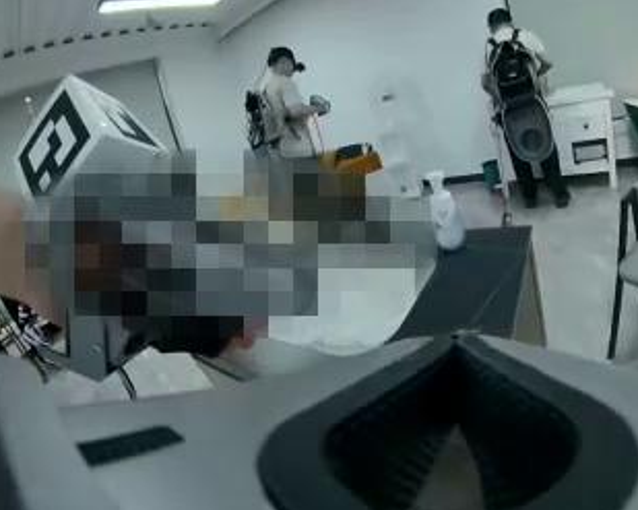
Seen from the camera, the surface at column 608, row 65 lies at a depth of 1.54 meters.
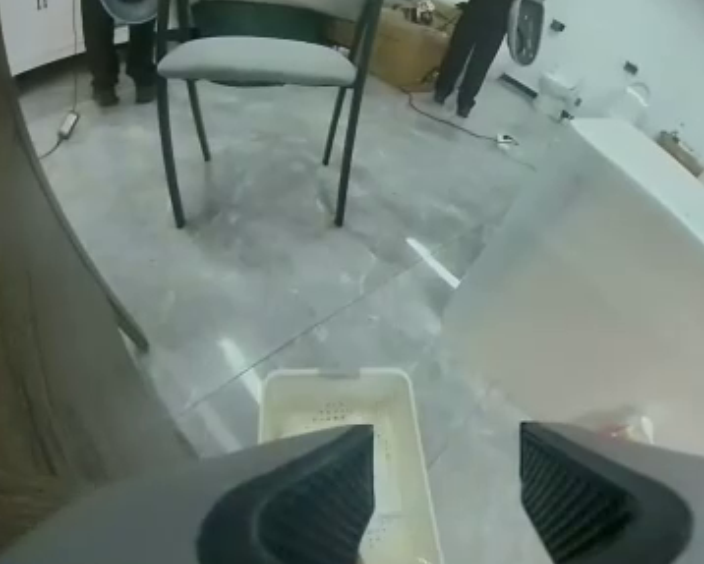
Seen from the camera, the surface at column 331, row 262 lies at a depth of 0.85 meters.
